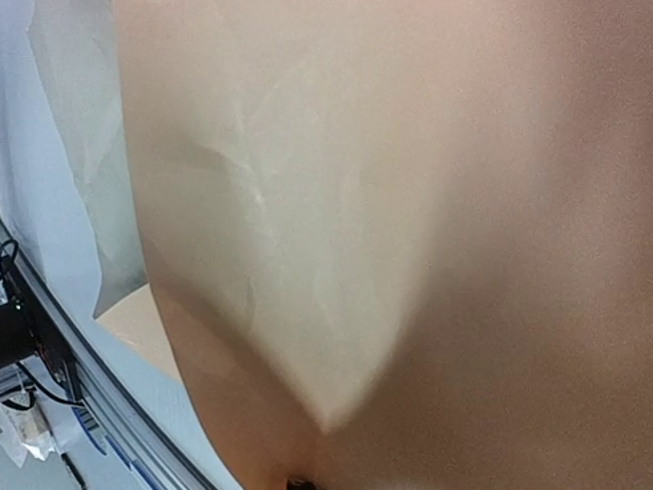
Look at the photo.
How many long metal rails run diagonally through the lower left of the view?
There is one metal rail.
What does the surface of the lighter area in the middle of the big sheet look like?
It has faint creases and wrinkles running through it.
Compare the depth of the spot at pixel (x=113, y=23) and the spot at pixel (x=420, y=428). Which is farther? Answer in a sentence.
Between the spot at pixel (x=420, y=428) and the spot at pixel (x=113, y=23), the one that lies farther from the camera is the spot at pixel (x=113, y=23).
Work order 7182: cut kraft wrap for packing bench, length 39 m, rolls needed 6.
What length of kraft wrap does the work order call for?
The work order calls for 39 m of kraft wrap.
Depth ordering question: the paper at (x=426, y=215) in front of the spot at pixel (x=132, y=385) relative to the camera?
yes
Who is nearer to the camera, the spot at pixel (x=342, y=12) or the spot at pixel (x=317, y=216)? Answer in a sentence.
Looking at the spot at pixel (x=342, y=12) and the spot at pixel (x=317, y=216), what sits nearer the lens is the spot at pixel (x=342, y=12).
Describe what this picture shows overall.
A large tan and beige sheet that looks like paper or thin fabric fills most of the view, very close to the camera. Behind it on the left are paler sheets, a metal rail, and some black equipment with cables. A clear plastic bag or wrapper sits near the lower left corner.
